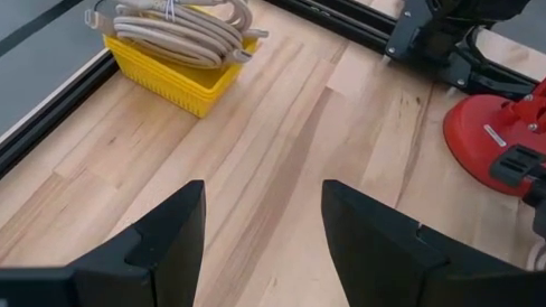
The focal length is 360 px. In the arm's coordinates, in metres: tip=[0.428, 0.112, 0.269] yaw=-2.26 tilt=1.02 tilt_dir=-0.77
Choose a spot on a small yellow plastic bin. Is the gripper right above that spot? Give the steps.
Small yellow plastic bin: at (189, 86)
Going straight down, the gripper lands: below the image
Error right in the image ~ -0.034 m
Error up in the image ~ 0.239 m
Image right, in the arm's axes = (cos(yaw), sin(yaw)) = (cos(-2.26), sin(-2.26)) = (-0.636, -0.772)
Image up, in the arm's axes = (-sin(yaw), cos(yaw)) = (0.772, -0.636)
Move = error right * image right + error up * image up = -0.034 * (-0.636, -0.772) + 0.239 * (0.772, -0.636) = (0.206, -0.126) m
New position = tip + move = (0.428, 0.112) + (0.206, -0.126) = (0.634, -0.014) m
Length of the move = sqrt(0.206**2 + (-0.126)**2) = 0.241 m
Lined up (within 0.02 m)? 0.241 >= 0.02, so no
